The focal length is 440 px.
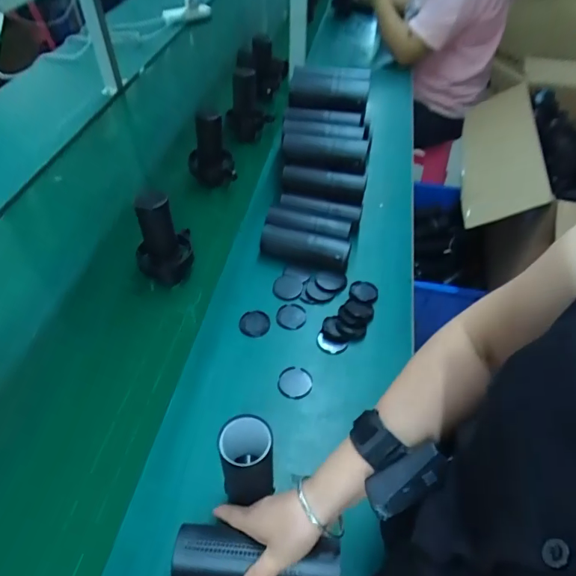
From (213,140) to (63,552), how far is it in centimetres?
86.2

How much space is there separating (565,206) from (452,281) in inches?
15.54

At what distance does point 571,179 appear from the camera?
4.360ft

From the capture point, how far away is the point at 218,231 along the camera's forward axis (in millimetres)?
944

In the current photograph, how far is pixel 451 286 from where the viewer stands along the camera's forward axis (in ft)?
4.281

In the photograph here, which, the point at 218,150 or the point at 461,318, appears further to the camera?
the point at 218,150

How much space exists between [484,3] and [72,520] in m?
2.161

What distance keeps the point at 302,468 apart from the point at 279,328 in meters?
0.228

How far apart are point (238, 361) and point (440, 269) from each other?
104.8 cm

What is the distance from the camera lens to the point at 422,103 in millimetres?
1778

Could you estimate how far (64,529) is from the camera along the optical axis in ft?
2.753

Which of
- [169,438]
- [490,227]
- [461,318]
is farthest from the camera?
[490,227]

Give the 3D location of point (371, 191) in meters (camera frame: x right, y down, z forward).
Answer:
(0.184, -0.213, 0.961)

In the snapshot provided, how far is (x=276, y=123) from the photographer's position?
1.094 metres

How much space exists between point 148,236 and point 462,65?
1.761 m

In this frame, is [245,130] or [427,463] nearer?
[427,463]

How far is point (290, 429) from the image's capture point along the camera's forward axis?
23.74 inches

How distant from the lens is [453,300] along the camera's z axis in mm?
1328

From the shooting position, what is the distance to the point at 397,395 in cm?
40.6

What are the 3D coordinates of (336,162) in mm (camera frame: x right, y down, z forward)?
(95, -244, 850)

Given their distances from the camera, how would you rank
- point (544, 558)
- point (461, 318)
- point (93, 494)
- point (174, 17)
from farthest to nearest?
1. point (174, 17)
2. point (93, 494)
3. point (461, 318)
4. point (544, 558)

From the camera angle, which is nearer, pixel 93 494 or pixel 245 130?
pixel 93 494

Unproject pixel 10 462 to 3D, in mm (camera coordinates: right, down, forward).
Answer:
(-545, 342, 855)
